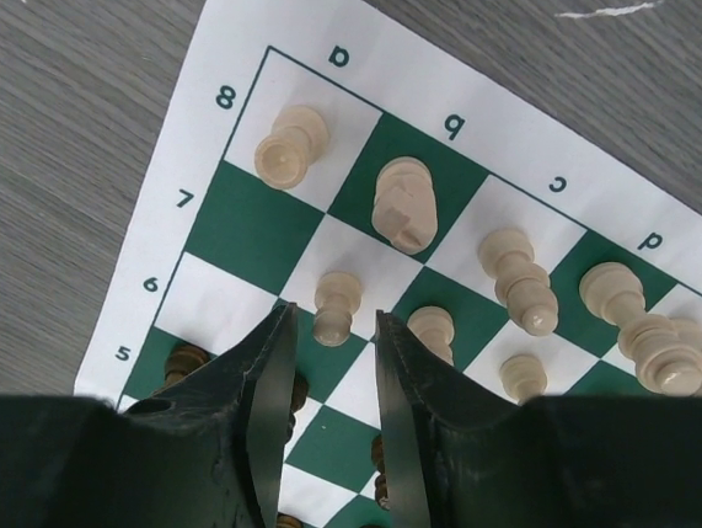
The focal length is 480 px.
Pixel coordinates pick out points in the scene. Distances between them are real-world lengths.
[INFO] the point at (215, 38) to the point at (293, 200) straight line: 5 centimeters.
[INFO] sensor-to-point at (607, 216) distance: 15 centimeters.
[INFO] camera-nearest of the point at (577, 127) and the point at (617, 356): The point at (577, 127).
